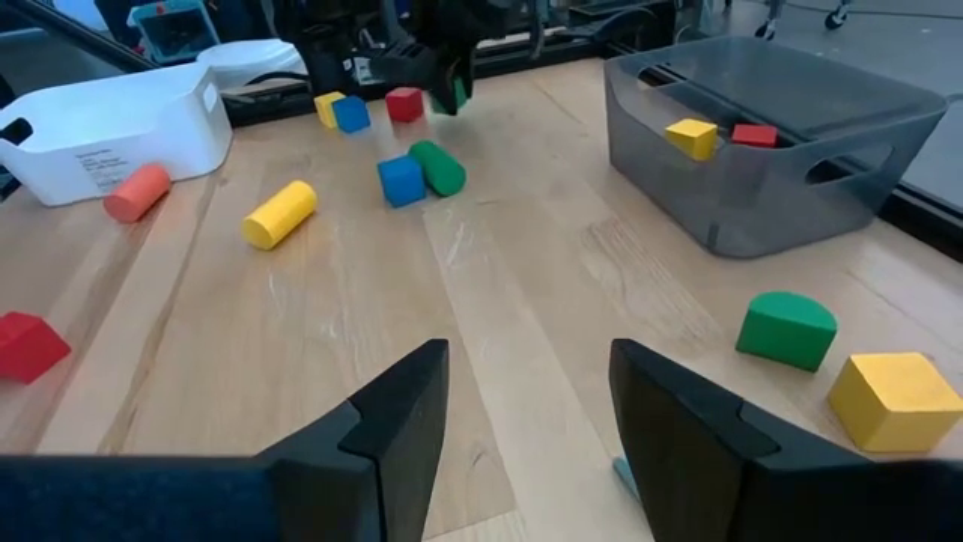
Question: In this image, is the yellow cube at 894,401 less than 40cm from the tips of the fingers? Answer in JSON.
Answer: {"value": true}

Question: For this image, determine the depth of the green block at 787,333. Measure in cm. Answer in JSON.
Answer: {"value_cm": 24}

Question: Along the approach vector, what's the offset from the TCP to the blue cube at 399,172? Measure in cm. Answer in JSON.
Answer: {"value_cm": 31}

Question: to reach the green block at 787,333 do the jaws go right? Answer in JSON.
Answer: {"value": true}

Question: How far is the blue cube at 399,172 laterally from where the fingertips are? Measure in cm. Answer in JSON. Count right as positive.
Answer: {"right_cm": -8}

